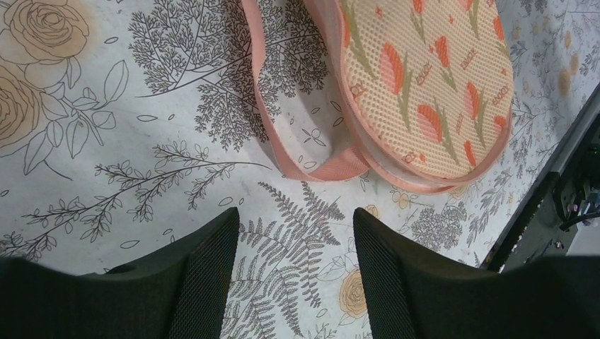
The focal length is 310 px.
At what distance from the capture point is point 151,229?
15.3 centimetres

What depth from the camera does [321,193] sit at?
0.677 feet

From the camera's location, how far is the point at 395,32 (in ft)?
0.62

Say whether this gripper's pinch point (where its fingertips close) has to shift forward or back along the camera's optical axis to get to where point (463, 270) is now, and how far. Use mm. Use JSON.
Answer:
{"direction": "back", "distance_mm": 76}

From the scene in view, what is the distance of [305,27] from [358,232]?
132 mm

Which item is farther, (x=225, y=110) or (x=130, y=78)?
(x=225, y=110)

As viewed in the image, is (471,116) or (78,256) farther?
(471,116)

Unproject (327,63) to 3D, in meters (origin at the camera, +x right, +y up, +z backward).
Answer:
(0.017, 0.072, -0.201)

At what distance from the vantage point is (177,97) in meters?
0.15

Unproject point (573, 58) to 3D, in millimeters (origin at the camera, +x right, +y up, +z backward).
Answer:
(370, 156, -410)

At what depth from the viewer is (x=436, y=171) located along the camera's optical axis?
206mm

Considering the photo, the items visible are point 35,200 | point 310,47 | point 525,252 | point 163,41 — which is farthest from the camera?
point 525,252

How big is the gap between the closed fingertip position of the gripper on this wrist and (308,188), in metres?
0.05

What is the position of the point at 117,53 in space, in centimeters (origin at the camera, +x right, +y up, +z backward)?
(-8.5, 5.5, -14.0)

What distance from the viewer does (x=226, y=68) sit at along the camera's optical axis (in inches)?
6.55

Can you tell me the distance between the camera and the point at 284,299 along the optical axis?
7.76 inches

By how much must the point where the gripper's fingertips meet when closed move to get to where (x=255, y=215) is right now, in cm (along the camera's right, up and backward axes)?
(-2.5, -0.7, -3.3)

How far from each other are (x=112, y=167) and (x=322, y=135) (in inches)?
4.80

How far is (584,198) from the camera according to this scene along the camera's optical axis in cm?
42.6

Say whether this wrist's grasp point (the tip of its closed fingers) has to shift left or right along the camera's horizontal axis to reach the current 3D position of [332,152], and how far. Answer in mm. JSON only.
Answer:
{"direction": "right", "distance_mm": 24}

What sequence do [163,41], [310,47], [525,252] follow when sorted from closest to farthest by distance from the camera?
1. [163,41]
2. [310,47]
3. [525,252]

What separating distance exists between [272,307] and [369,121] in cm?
13.0

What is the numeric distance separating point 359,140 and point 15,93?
165 mm

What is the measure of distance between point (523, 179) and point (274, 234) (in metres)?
0.33

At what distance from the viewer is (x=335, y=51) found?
167mm

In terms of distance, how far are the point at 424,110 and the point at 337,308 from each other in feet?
0.50

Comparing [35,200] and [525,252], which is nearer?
[35,200]
